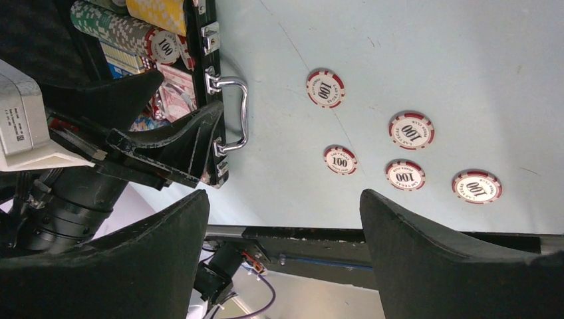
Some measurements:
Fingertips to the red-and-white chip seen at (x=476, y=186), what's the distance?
22.1 centimetres
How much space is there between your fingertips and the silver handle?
20.6 centimetres
